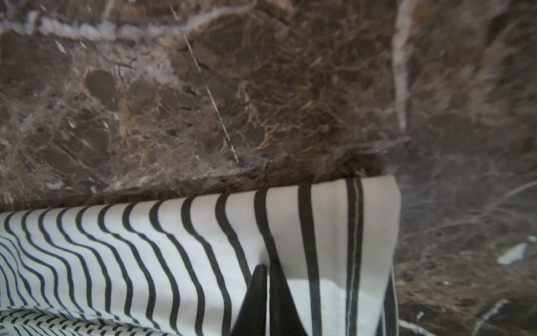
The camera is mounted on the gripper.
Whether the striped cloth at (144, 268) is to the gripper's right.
Nope.

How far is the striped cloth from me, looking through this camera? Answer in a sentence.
Judging by eye, the striped cloth is 0.119 metres from the camera.

